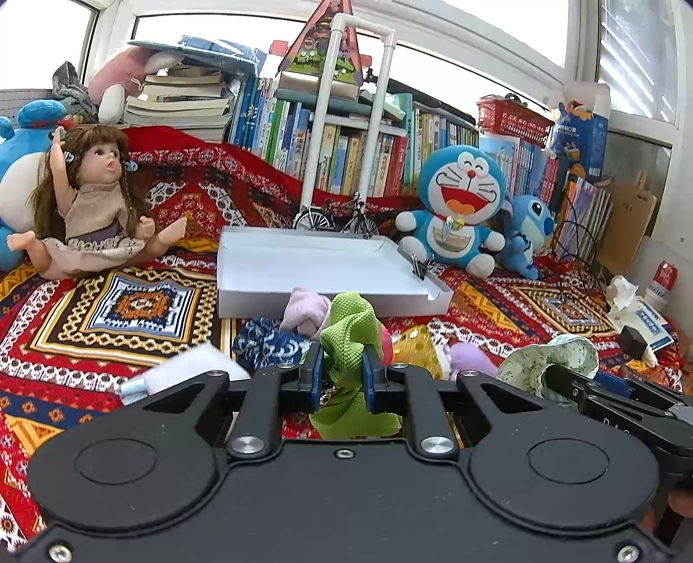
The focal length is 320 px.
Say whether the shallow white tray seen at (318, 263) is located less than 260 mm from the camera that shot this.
No.
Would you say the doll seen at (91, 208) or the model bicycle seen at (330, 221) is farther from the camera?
The model bicycle.
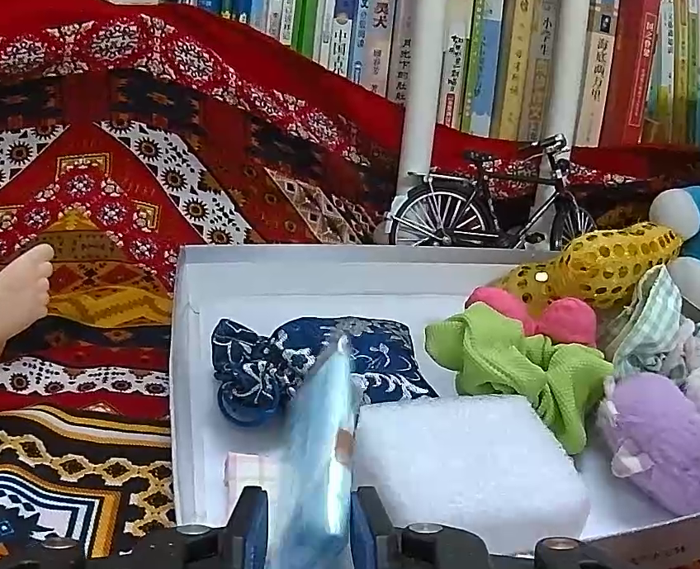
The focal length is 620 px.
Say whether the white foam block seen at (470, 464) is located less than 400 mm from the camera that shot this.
Yes.
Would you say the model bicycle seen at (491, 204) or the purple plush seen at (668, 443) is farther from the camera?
The model bicycle.
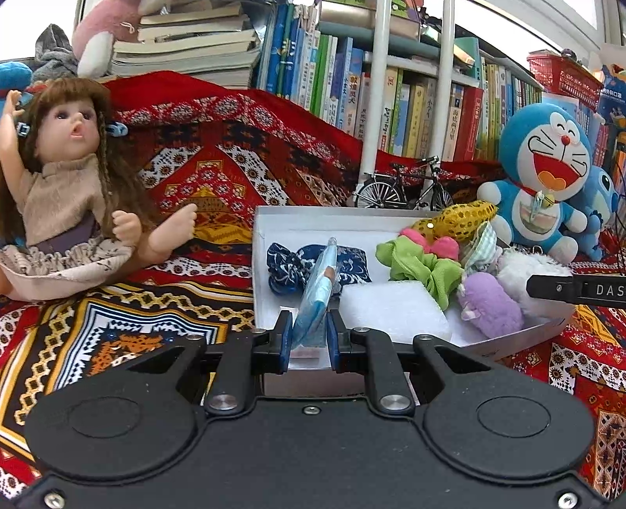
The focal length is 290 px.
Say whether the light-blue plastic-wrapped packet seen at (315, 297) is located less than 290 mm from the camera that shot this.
Yes.
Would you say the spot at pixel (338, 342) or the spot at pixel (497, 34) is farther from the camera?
The spot at pixel (497, 34).
